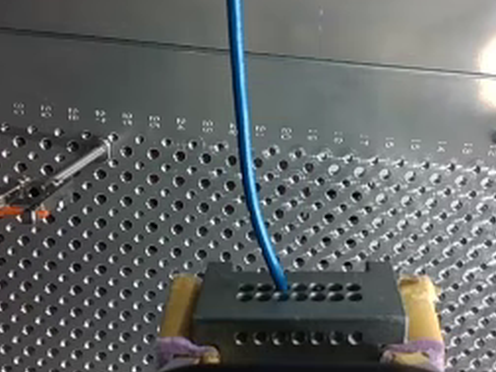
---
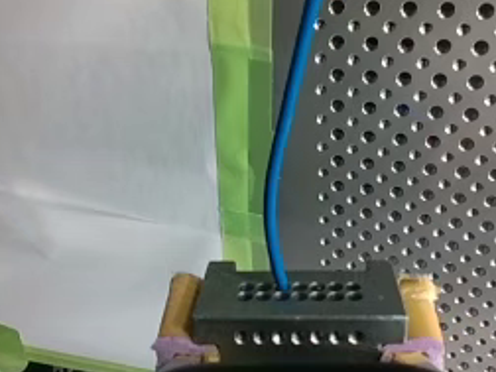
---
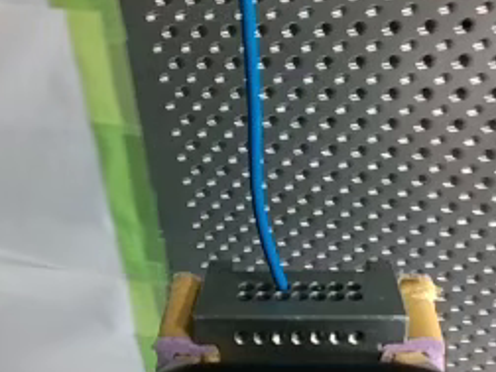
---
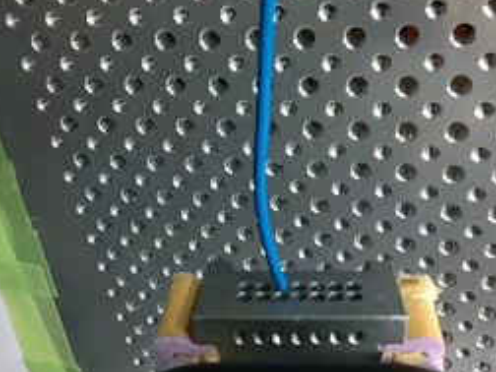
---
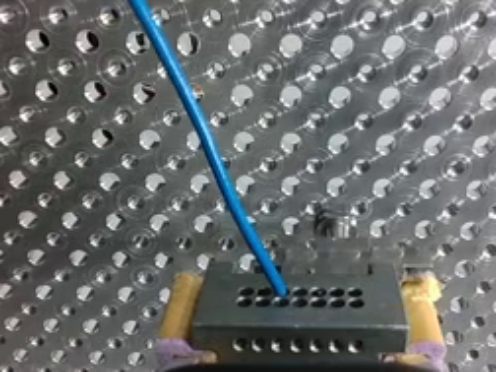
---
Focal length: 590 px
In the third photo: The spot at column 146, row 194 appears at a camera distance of 0.47 m.
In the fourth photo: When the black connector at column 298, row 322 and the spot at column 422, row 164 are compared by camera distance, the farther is the spot at column 422, row 164.
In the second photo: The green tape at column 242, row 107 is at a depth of 0.39 m.
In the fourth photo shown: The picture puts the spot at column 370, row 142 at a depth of 0.25 m.
